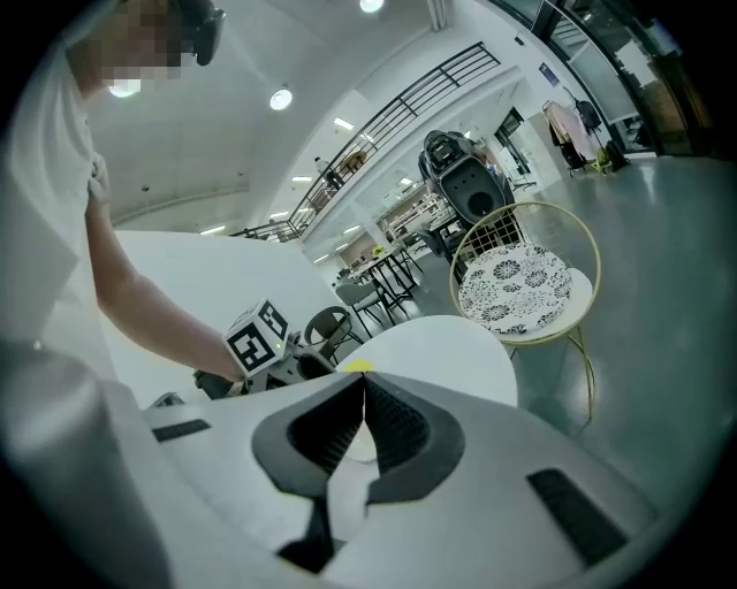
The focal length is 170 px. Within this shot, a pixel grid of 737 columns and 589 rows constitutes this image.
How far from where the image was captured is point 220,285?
2.104 m

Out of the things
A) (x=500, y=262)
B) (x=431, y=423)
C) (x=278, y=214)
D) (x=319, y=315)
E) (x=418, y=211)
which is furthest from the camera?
(x=278, y=214)

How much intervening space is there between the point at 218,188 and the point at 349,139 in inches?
166.14

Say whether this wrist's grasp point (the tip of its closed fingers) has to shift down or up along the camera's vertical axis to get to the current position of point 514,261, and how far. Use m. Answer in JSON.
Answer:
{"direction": "up", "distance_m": 0.162}

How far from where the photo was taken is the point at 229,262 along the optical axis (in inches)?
93.88

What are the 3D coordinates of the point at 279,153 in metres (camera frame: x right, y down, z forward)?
(-2.561, -3.962, 3.974)

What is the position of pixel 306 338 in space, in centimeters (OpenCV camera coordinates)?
(-71.0, 58.0, 194.0)

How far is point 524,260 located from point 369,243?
4.664 meters

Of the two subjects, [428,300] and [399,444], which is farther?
[428,300]

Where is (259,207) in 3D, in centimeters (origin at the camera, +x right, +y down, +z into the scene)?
(-376.0, -286.5, 518.6)

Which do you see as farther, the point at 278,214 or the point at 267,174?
the point at 278,214

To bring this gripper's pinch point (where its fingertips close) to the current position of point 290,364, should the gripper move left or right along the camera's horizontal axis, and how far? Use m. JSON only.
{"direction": "left", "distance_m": 0.106}

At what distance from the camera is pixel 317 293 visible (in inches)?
138.89

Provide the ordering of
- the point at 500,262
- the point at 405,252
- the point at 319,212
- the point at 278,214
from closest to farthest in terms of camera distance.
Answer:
the point at 500,262 → the point at 405,252 → the point at 319,212 → the point at 278,214

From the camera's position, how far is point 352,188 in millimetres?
4132

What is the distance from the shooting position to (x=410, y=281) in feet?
9.463

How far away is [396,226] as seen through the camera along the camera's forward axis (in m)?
4.550

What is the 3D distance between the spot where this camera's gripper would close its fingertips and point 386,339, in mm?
414

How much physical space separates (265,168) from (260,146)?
0.710 m

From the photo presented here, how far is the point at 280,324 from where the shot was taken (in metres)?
0.231

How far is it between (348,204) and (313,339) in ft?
12.151

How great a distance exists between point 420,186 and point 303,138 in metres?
3.535

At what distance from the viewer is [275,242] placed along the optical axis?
3.397 meters

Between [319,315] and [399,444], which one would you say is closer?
[399,444]

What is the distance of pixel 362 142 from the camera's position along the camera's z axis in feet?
12.819

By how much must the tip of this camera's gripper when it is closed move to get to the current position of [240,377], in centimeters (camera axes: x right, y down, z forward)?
(-17.8, 7.6, 9.7)

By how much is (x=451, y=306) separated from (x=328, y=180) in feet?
15.495
